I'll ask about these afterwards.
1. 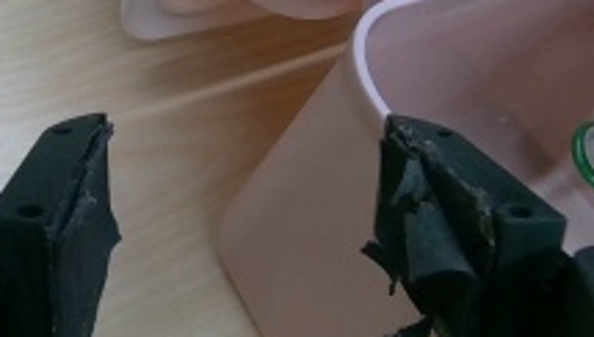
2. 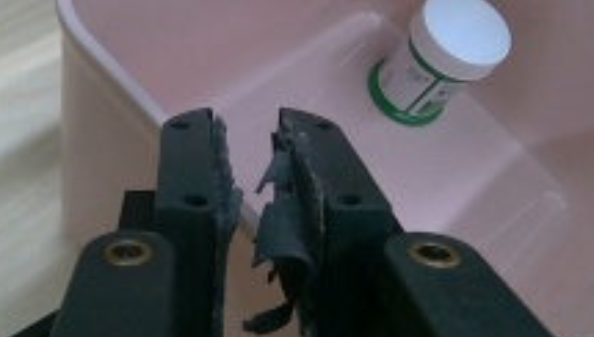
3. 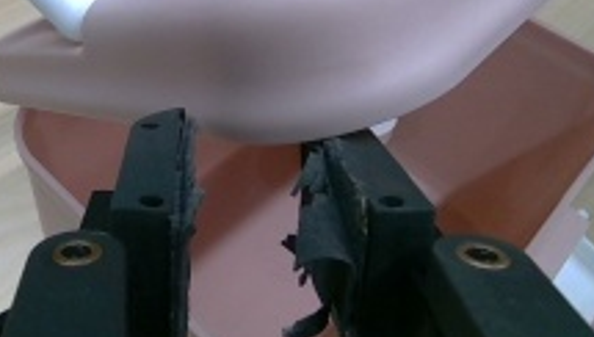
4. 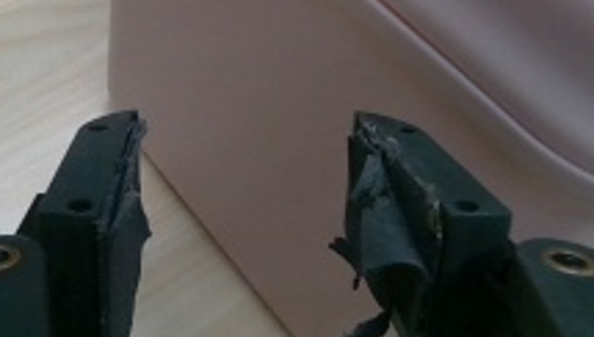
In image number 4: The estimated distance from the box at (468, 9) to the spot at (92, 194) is 2.7 in.
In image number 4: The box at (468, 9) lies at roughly 4.1 in from the camera.
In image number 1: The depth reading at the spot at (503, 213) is 3.2 in.
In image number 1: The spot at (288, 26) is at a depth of 12.8 in.
